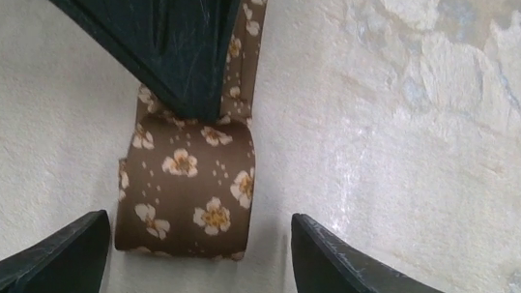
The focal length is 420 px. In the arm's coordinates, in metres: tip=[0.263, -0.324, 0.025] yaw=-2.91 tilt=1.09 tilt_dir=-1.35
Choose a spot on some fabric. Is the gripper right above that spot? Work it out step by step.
Fabric: at (188, 163)
Spot straight below the gripper: (198, 222)
Error right in the image ≈ -0.003 m
Error up in the image ≈ 0.015 m
Image right, in the arm's axes = (cos(yaw), sin(yaw)) = (cos(-2.91), sin(-2.91)) = (-0.973, -0.230)
Image up, in the arm's axes = (-sin(yaw), cos(yaw)) = (0.230, -0.973)
Move = error right × image right + error up × image up = -0.003 × (-0.973, -0.230) + 0.015 × (0.230, -0.973) = (0.006, -0.014) m
Target = tip + move = (0.263, -0.324) + (0.006, -0.014) = (0.269, -0.338) m
Length of the move = √(0.006² + (-0.014)²) = 0.015 m
Lined up (within 0.02 m)? 0.015 < 0.02, so yes
